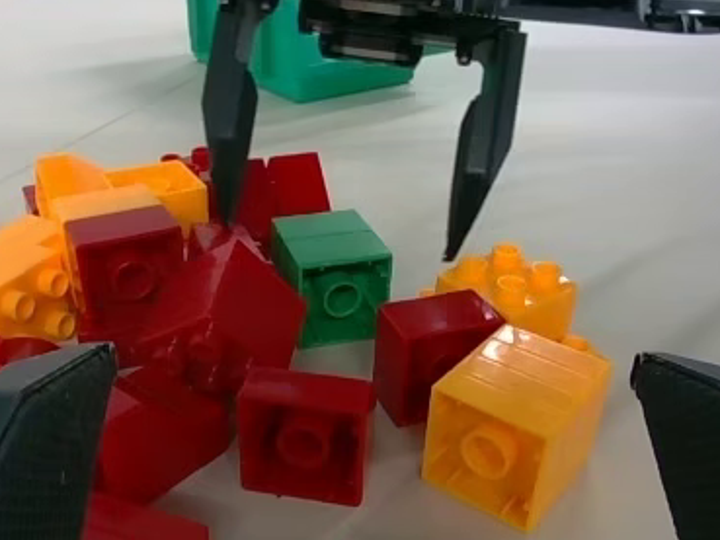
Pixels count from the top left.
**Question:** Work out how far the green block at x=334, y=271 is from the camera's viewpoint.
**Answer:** 0.226m

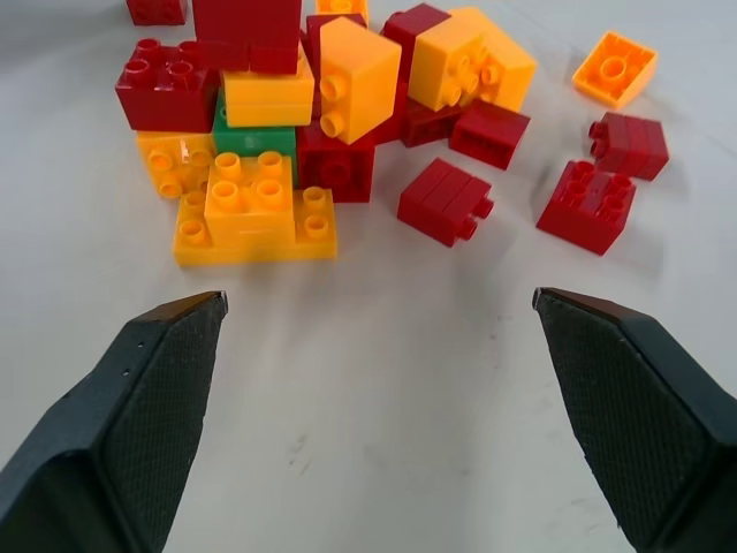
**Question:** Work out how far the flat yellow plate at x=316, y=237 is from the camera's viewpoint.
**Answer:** 0.175m

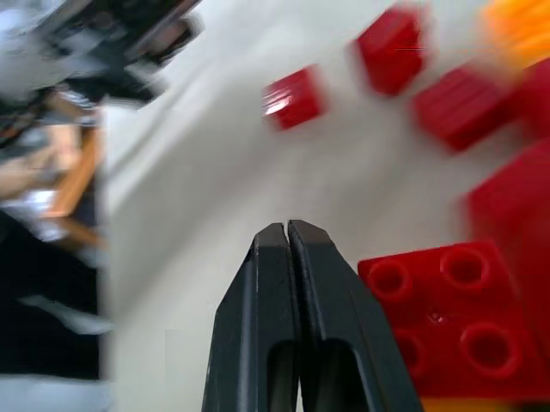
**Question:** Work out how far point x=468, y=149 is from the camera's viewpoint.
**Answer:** 0.139m

